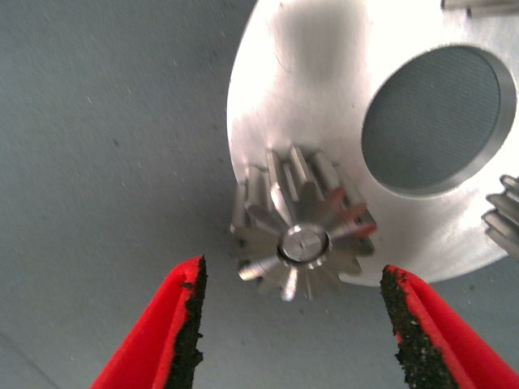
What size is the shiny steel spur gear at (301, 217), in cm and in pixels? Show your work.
Actual size ≈ 4.9 cm
Endpoints: (289, 149), (315, 296)
Size in the image = √((315 − 289)² + (296 − 149)²) = 149 px
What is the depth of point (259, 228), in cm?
9.1
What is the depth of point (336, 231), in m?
0.09
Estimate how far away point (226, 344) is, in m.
0.17
